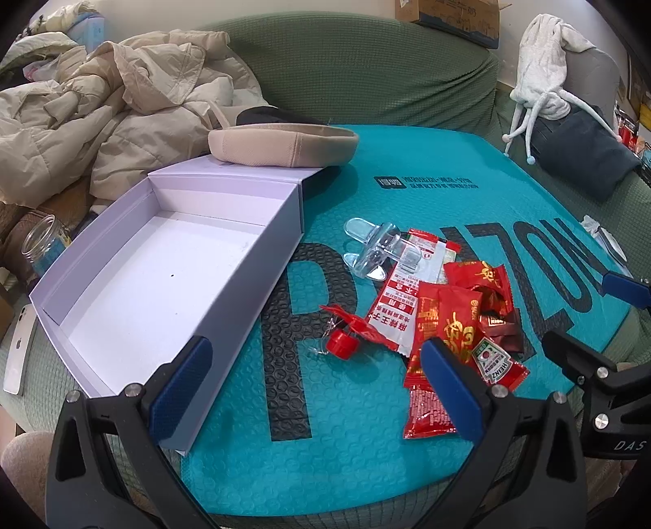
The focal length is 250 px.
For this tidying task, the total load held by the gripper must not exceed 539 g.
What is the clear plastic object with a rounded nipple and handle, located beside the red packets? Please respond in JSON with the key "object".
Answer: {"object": "pacifier"}
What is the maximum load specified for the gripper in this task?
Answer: 539 g
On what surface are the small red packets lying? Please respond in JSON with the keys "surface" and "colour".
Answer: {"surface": "a large padded mailing bag with a bubble texture and black lettering", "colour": "teal"}
Verify: pixel 161,244 has smaller depth from the camera than the open white box at 162,285.
Answer: No
distance from camera to pixel 173,447?
Answer: 0.095 metres
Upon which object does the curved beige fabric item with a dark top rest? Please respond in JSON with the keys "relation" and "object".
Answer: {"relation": "on", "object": "the far edge of the open pale lilac box"}
How far apart are the beige hat at 284,145 and the spot at 494,361 in real space, point to point?
Answer: 0.265 metres
